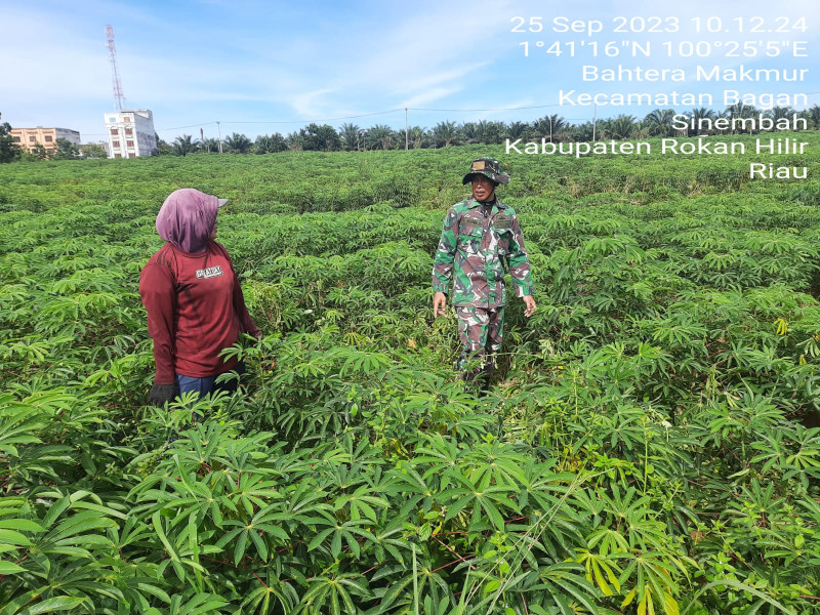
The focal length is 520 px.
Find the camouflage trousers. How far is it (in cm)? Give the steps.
Pixel: (479, 338)
Opposite edges: (474, 379), (482, 308)
Apparent size = √((482 − 474)² + (379 − 308)²) = 71 px
Real size ≈ 45.6 cm
Distance from the camera = focal length × real size ÷ apparent size = 520 × 45.6 ÷ 71 = 334.0 cm
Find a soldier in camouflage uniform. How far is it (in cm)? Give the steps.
Pixel: (480, 267)
Opposite edges: (484, 158), (484, 383)
Apparent size = 383 − 158 = 225 px
Real size ≈ 144.0 cm
Distance from the camera = focal length × real size ÷ apparent size = 520 × 144.0 ÷ 225 = 332.8 cm
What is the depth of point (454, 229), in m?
3.408
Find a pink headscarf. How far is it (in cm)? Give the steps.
Pixel: (188, 218)
Opposite edges: (175, 245), (200, 192)
Apparent size = √((200 − 175)² + (245 − 192)²) = 59 px
Real size ≈ 26.3 cm
Distance from the camera = focal length × real size ÷ apparent size = 520 × 26.3 ÷ 59 = 231.8 cm
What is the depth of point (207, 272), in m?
2.427
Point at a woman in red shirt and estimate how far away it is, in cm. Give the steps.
Pixel: (191, 298)
Opposite edges: (189, 188), (199, 395)
Apparent size = √((199 − 189)² + (395 − 188)²) = 207 px
Real size ≈ 95.3 cm
Distance from the camera = focal length × real size ÷ apparent size = 520 × 95.3 ÷ 207 = 239.4 cm
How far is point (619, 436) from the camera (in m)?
1.931
